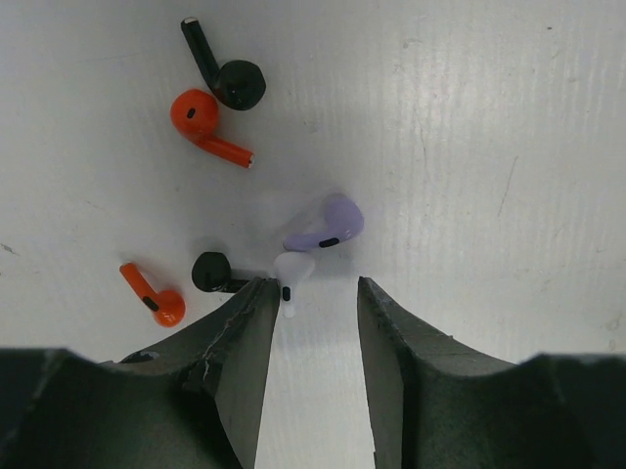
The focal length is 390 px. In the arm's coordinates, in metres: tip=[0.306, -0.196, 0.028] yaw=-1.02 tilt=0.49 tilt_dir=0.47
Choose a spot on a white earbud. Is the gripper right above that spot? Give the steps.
White earbud: at (294, 268)
Spot straight below the gripper: (313, 271)
Offset right in the image: about -0.007 m
Offset up in the image: about 0.002 m
Image right, in the arm's axes = (cos(yaw), sin(yaw)) = (cos(-1.02), sin(-1.02)) = (0.523, -0.852)
Image up, in the arm's axes = (-sin(yaw), cos(yaw)) = (0.852, 0.523)
Move = offset right * image right + offset up * image up = -0.007 * (0.523, -0.852) + 0.002 * (0.852, 0.523) = (-0.002, 0.007) m
Target = tip + move = (0.306, -0.196) + (-0.002, 0.007) = (0.304, -0.189) m
Distance to move = sqrt((-0.002)^2 + 0.007^2) = 0.007 m
Lined up (within 0.02 m)? 0.007 < 0.02, so yes
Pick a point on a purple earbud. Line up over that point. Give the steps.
Purple earbud: at (344, 219)
Spot straight below the gripper: (313, 271)
Offset right in the image: about 0.012 m
Offset up in the image: about 0.024 m
Image right, in the arm's axes = (cos(yaw), sin(yaw)) = (cos(-1.02), sin(-1.02)) = (0.523, -0.852)
Image up, in the arm's axes = (-sin(yaw), cos(yaw)) = (0.852, 0.523)
Move = offset right * image right + offset up * image up = 0.012 * (0.523, -0.852) + 0.024 * (0.852, 0.523) = (0.027, 0.002) m
Target = tip + move = (0.306, -0.196) + (0.027, 0.002) = (0.333, -0.194) m
Distance to move = sqrt(0.027^2 + 0.002^2) = 0.027 m
Lined up before moving (within 0.02 m)? 0.027 >= 0.02, so no
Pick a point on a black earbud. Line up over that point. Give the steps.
Black earbud: at (238, 83)
Spot straight below the gripper: (313, 271)
Offset right in the image: about -0.024 m
Offset up in the image: about 0.072 m
Image right, in the arm's axes = (cos(yaw), sin(yaw)) = (cos(-1.02), sin(-1.02)) = (0.523, -0.852)
Image up, in the arm's axes = (-sin(yaw), cos(yaw)) = (0.852, 0.523)
Move = offset right * image right + offset up * image up = -0.024 * (0.523, -0.852) + 0.072 * (0.852, 0.523) = (0.049, 0.058) m
Target = tip + move = (0.306, -0.196) + (0.049, 0.058) = (0.355, -0.138) m
Distance to move = sqrt(0.049^2 + 0.058^2) = 0.076 m
Lined up before moving (within 0.02 m)? 0.076 >= 0.02, so no
